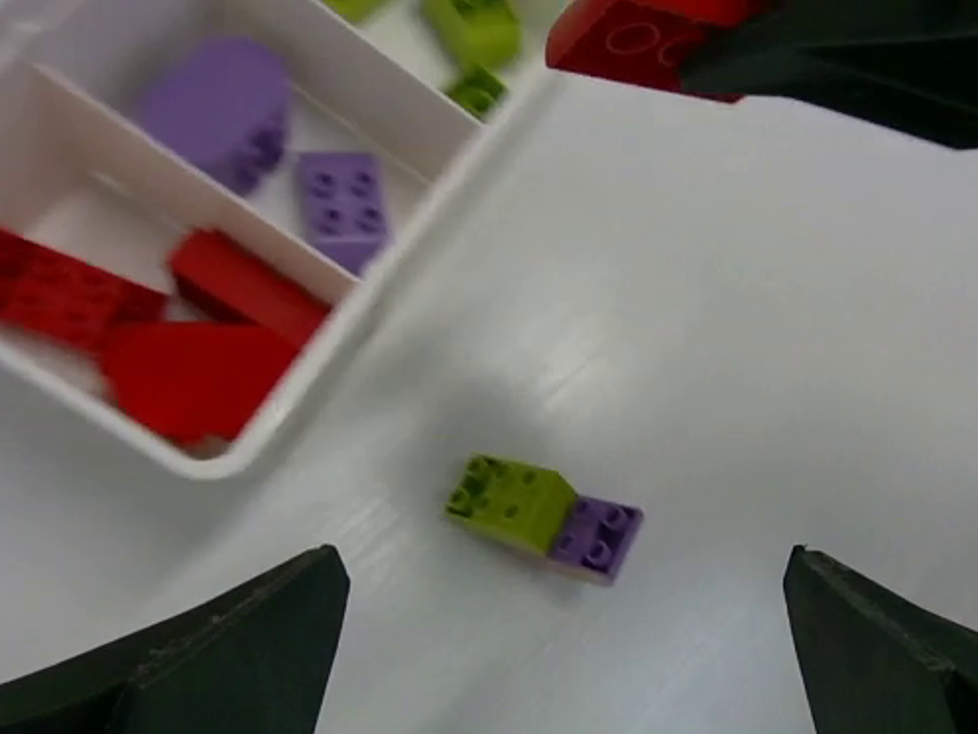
> Were the purple lego at 217,107 moved across to the gripper's other side, would it appear right of the gripper in the image?
Yes
> If the photo were rotated 180 degrees, which side of the lime green lego at 508,500 would the purple lego at 217,107 be on, right or left?
Right
